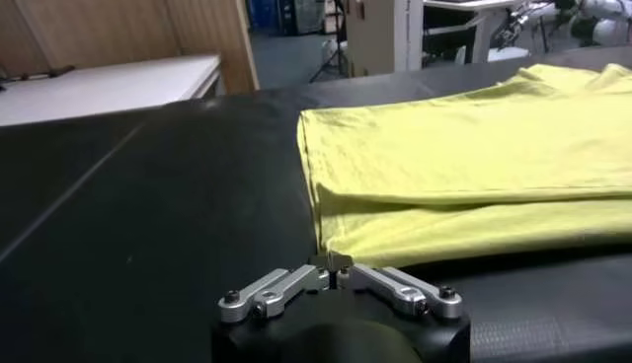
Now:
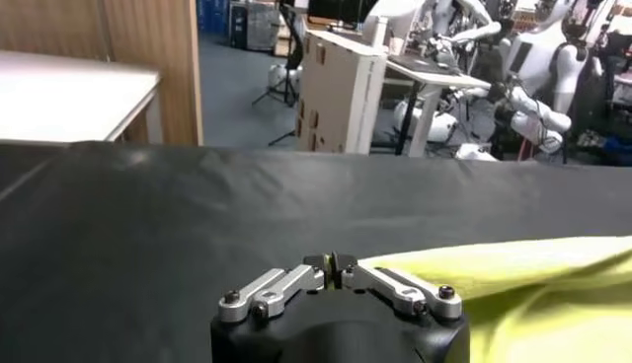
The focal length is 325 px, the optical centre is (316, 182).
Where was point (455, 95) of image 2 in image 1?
[519, 21]
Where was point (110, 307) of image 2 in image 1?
[203, 175]
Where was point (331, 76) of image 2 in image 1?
[372, 28]
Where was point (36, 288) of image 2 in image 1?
[159, 172]
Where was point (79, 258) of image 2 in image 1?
[181, 158]
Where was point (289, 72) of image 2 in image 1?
[340, 44]
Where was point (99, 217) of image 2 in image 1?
[189, 138]
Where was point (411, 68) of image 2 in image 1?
[456, 2]
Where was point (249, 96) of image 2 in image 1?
[306, 76]
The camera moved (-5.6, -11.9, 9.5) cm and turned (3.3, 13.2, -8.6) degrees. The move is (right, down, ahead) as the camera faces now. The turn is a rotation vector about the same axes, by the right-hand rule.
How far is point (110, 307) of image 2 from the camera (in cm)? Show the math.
Same point in image 1: (203, 175)
Lens distortion: small
Without the rotation = (203, 175) rotated by (-3.3, -13.2, 8.6) degrees = (112, 169)
Disparity in y = 169 - 307 = -138 px
Pixels from centre = 169 - 182 = -13 px
Depth = (focal length * move down - pixels from centre * move ahead) / disparity = (325 * (-11.9) - (-13) * 9.5) / (-138) = (-3867.5 - (-123.5)) / (-138) = -3744 / (-138) = 27.1 cm
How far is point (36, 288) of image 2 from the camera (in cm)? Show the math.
Same point in image 1: (159, 172)
Lens distortion: small
Without the rotation = (159, 172) rotated by (-3.3, -13.2, 8.6) degrees = (56, 157)
Disparity in y = 157 - 288 = -131 px
Pixels from centre = 157 - 182 = -25 px
Depth = (focal length * move down - pixels from centre * move ahead) / disparity = (325 * (-11.9) - (-25) * 9.5) / (-131) = (-3867.5 - (-237.5)) / (-131) = -3630 / (-131) = 27.7 cm
